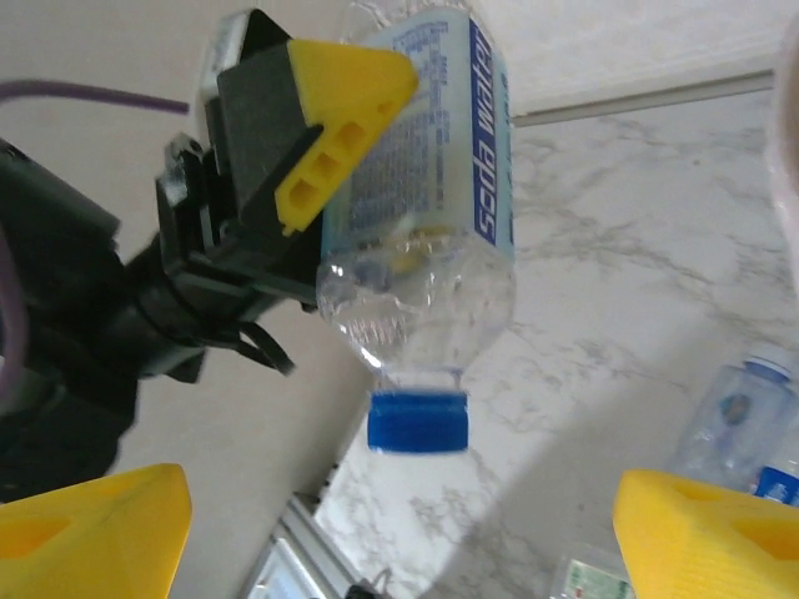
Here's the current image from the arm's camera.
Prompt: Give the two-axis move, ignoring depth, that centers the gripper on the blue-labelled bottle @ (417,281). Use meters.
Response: Right by 0.004 m and up by 0.019 m.

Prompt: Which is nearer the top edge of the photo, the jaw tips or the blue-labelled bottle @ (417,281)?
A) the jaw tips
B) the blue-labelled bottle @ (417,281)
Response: B

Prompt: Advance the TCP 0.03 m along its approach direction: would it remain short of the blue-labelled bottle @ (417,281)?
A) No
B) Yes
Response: B

